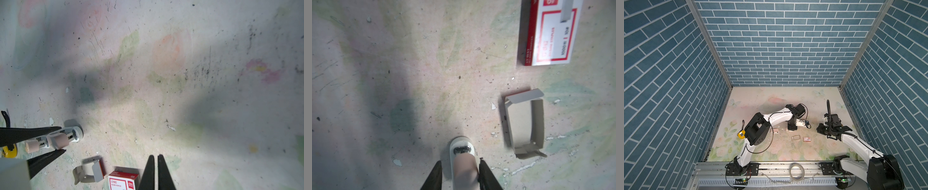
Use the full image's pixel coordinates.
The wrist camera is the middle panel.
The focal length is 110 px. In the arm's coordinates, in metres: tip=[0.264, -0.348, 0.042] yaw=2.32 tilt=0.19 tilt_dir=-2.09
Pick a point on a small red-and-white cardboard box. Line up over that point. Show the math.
Small red-and-white cardboard box: pixel (550, 36)
Going straight down, the gripper lands at: (459, 165)
Gap right in the picture ≈ 0.068 m
Gap up in the picture ≈ 0.098 m
Picture right, in the arm's axes = (cos(yaw), sin(yaw)) = (cos(2.32), sin(2.32)) = (-0.681, 0.732)
Picture up, in the arm's axes = (-sin(yaw), cos(yaw)) = (-0.732, -0.681)
Move = gap right × picture right + gap up × picture up = 0.068 × (-0.681, 0.732) + 0.098 × (-0.732, -0.681) = (-0.118, -0.017) m
New position = tip + move = (0.264, -0.348) + (-0.118, -0.017) = (0.146, -0.365) m
Length of the move = √((-0.118)² + (-0.017)²) = 0.119 m
Lined up before the move (within 0.02 m)? 0.119 ≥ 0.02, so no
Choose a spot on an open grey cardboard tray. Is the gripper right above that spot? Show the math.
Open grey cardboard tray: pixel (536, 115)
Going straight down, the gripper lands at: (459, 165)
Gap right in the picture ≈ 0.077 m
Gap up in the picture ≈ 0.033 m
Picture right, in the arm's axes = (cos(yaw), sin(yaw)) = (cos(2.32), sin(2.32)) = (-0.681, 0.732)
Picture up, in the arm's axes = (-sin(yaw), cos(yaw)) = (-0.732, -0.681)
Move = gap right × picture right + gap up × picture up = 0.077 × (-0.681, 0.732) + 0.033 × (-0.732, -0.681) = (-0.077, 0.034) m
New position = tip + move = (0.264, -0.348) + (-0.077, 0.034) = (0.187, -0.314) m
Length of the move = √((-0.077)² + 0.034²) = 0.084 m
Lined up (within 0.02 m)? 0.084 ≥ 0.02, so no
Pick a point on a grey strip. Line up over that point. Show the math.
Grey strip: pixel (566, 11)
Going straight down, the gripper lands at: (459, 165)
Gap right in the picture ≈ 0.074 m
Gap up in the picture ≈ 0.112 m
Picture right, in the arm's axes = (cos(yaw), sin(yaw)) = (cos(2.32), sin(2.32)) = (-0.681, 0.732)
Picture up, in the arm's axes = (-sin(yaw), cos(yaw)) = (-0.732, -0.681)
Move = gap right × picture right + gap up × picture up = 0.074 × (-0.681, 0.732) + 0.112 × (-0.732, -0.681) = (-0.132, -0.022) m
New position = tip + move = (0.264, -0.348) + (-0.132, -0.022) = (0.132, -0.370) m
Length of the move = √((-0.132)² + (-0.022)²) = 0.134 m
Lined up before the move (within 0.02 m)? 0.134 ≥ 0.02, so no
